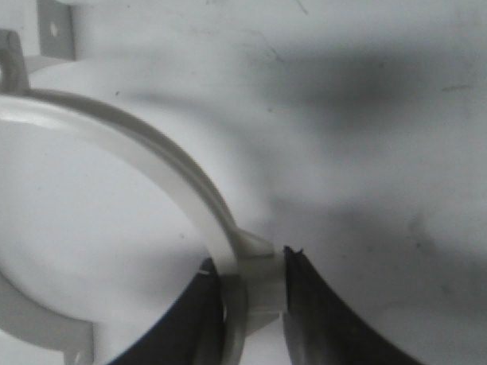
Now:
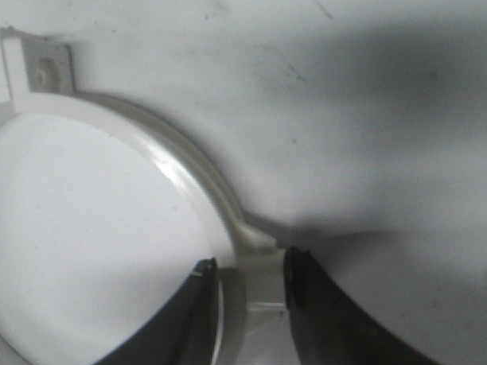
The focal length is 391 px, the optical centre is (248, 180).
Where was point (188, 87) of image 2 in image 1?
[187, 58]
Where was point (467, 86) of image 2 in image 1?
[406, 76]
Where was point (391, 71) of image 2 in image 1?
[349, 59]
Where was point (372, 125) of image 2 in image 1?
[332, 101]
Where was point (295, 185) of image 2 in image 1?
[268, 146]
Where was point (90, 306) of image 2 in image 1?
[86, 240]
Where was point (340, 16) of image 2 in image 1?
[314, 12]
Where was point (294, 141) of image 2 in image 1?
[270, 110]
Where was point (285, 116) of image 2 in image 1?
[264, 89]
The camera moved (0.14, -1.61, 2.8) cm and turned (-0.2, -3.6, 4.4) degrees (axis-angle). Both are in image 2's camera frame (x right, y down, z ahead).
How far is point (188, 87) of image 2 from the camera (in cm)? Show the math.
In image 1: (187, 58)
Lens distortion: small
With the camera's turn undone = (187, 58) rotated by (0.2, 3.6, -4.4) degrees = (203, 62)
Disparity in y = 62 - 87 = -25 px
Pixels from centre = 62 - 180 = -118 px
Depth = (focal length * move down - pixels from centre * move ahead) / disparity = (391 * (-1.61) - (-118) * 2.8) / (-25) = (-629.51 - (-330.4)) / (-25) = -299.11 / (-25) = 12.0 cm
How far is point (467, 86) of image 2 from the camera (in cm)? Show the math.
In image 1: (406, 76)
Lens distortion: small
With the camera's turn undone = (406, 76) rotated by (0.2, 3.6, -4.4) degrees = (427, 59)
Disparity in x = 427 - 467 = -40 px
Pixels from centre = 427 - 248 = 179 px
Depth = (focal length * move right - pixels from centre * move ahead) / disparity = (391 * 0.14 - 179 * 2.8) / (-40) = (54.74 - 501.2) / (-40) = -446.46 / (-40) = 11.2 cm
